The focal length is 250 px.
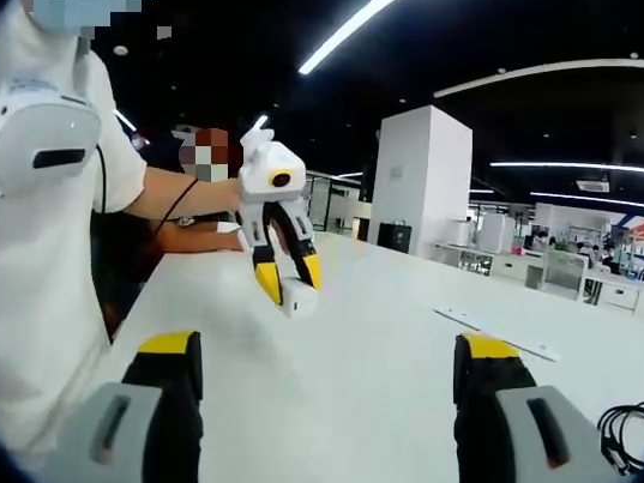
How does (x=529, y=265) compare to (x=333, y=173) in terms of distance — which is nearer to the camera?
(x=529, y=265)

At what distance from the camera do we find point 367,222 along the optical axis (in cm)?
413.9

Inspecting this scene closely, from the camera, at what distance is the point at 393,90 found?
288.2 centimetres

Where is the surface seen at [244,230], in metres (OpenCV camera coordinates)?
(-0.092, -0.012, 0.289)

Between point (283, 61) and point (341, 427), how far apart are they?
11.389ft

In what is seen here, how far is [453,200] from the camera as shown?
123.90 inches

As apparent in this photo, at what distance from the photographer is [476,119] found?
2991 millimetres

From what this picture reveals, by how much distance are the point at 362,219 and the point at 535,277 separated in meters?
2.972

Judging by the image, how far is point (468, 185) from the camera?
3270 mm

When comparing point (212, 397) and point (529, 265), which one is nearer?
point (212, 397)

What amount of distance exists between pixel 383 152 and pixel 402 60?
1.576 meters

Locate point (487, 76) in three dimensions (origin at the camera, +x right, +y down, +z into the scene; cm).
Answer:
(180.6, -178.9, 187.0)

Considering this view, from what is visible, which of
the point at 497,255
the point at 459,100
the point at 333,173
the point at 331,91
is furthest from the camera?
the point at 333,173

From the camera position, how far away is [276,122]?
4.572 m

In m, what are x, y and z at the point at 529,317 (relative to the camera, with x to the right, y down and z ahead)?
(0.507, 0.195, 0.447)

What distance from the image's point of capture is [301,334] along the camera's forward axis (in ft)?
1.165

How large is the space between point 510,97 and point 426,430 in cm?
359.9

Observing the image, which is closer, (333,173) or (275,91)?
(275,91)

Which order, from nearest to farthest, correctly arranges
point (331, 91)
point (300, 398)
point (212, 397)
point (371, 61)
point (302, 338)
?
point (212, 397)
point (300, 398)
point (302, 338)
point (371, 61)
point (331, 91)

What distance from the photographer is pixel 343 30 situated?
162.7 cm

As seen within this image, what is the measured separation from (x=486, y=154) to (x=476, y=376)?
5430mm

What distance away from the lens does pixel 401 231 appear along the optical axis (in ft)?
9.860

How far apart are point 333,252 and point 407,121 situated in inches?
115.16
